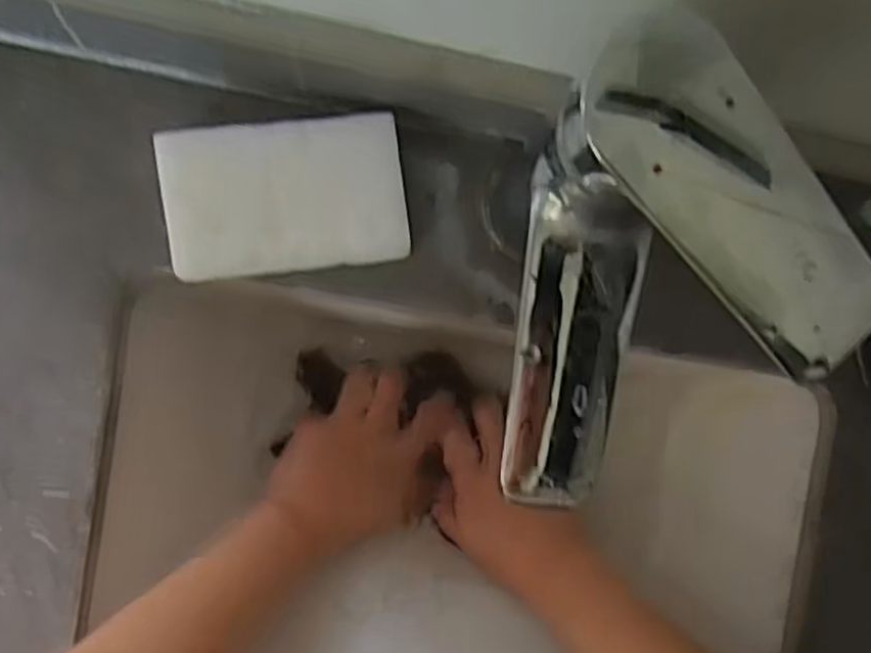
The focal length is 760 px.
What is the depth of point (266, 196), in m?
0.330
